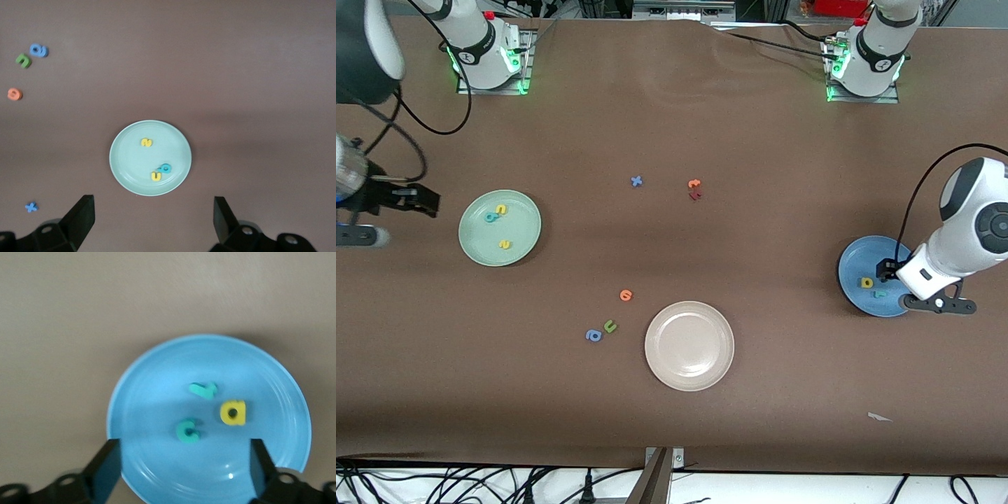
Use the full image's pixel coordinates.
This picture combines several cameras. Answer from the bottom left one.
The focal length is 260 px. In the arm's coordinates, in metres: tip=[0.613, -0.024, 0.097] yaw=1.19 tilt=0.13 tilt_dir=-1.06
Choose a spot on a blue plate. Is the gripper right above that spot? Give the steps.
Blue plate: at (266, 387)
Going straight down, the gripper lands at: (199, 393)
Offset right in the picture ≈ 0.066 m
Offset up in the picture ≈ 0.006 m
Picture right, in the arm's axes = (cos(yaw), sin(yaw)) = (cos(1.19), sin(1.19)) = (0.372, 0.928)
Picture up, in the arm's axes = (-sin(yaw), cos(yaw)) = (-0.928, 0.372)
Move = offset right × picture right + offset up × picture up = 0.066 × (0.372, 0.928) + 0.006 × (-0.928, 0.372) = (0.019, 0.063) m
New position = tip + move = (0.613, -0.024) + (0.019, 0.063) = (0.632, 0.039) m
Distance to move = √(0.019² + 0.063²) = 0.066 m
Lined up (within 0.02 m)? 0.066 ≥ 0.02, so no
